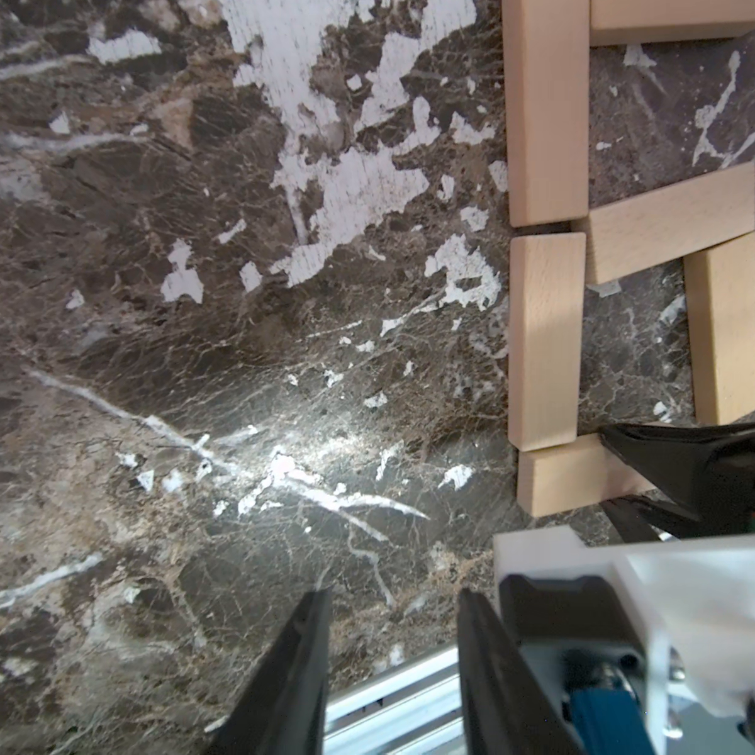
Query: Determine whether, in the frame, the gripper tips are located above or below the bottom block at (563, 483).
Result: The gripper tips appear below the bottom block at (563, 483) in the frame.
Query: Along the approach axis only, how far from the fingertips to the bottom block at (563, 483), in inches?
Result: 3.9 in along the approach axis.
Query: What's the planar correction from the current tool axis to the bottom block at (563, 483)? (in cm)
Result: It's 8.1 cm right and 4.8 cm down in the gripper's frame.
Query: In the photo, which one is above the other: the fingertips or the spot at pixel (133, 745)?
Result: In the photo, the fingertips are above the spot at pixel (133, 745).
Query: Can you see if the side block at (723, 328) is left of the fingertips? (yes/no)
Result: no
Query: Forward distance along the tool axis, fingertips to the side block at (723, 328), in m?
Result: It's 0.135 m.
